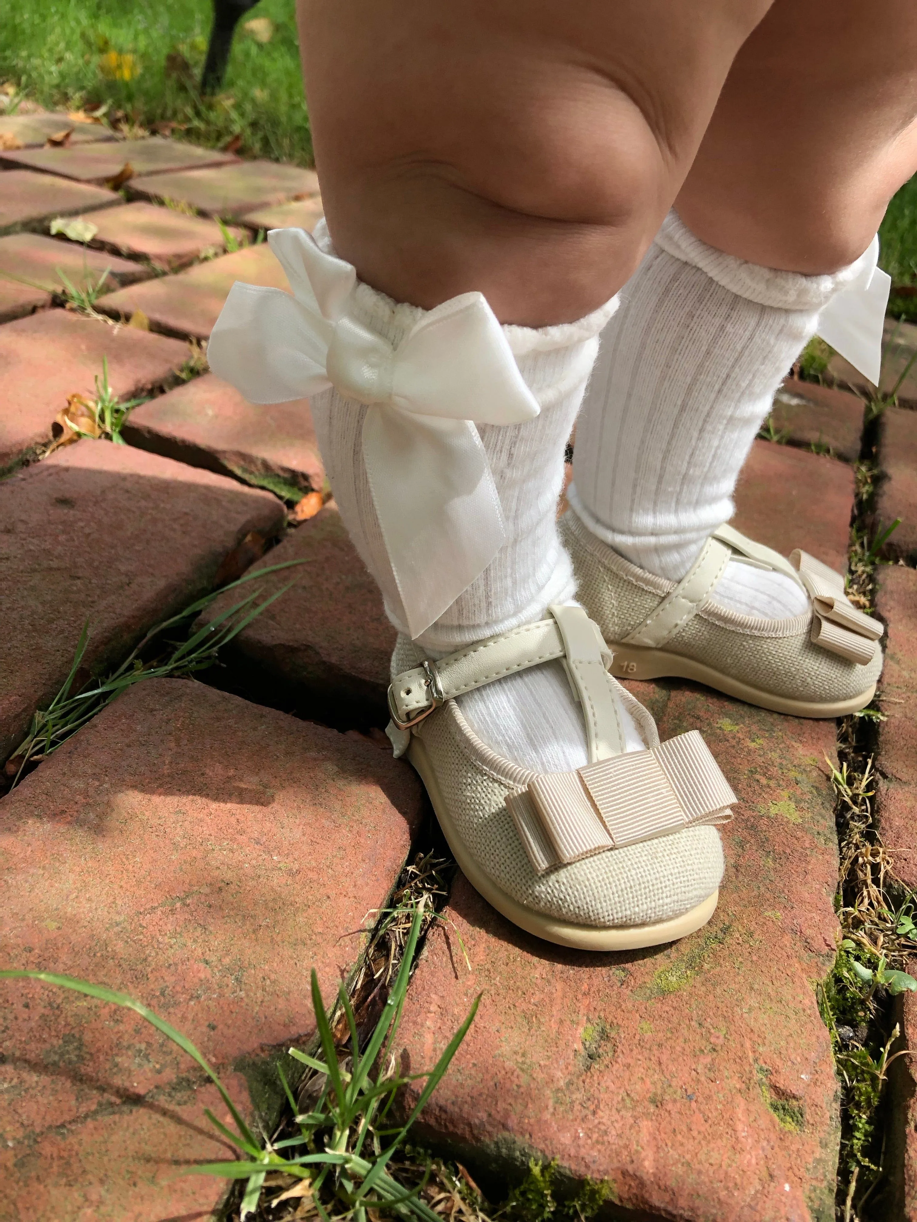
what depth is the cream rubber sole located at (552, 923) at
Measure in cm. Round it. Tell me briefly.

Looks like 33cm.

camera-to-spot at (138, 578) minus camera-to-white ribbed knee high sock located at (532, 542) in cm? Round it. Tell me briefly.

6cm, approximately.

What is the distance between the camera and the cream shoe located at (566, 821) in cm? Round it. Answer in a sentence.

The cream shoe located at (566, 821) sits about 33cm away.

